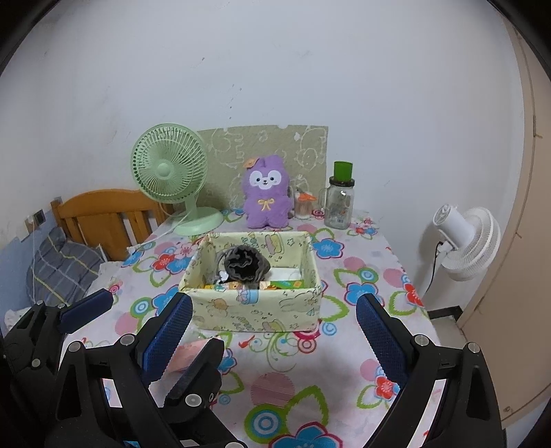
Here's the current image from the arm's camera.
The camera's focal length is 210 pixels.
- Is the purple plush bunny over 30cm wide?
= no
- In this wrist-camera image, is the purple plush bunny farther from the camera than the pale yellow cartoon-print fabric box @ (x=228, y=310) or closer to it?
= farther
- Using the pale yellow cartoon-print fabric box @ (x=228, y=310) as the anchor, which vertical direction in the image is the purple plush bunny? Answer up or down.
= up
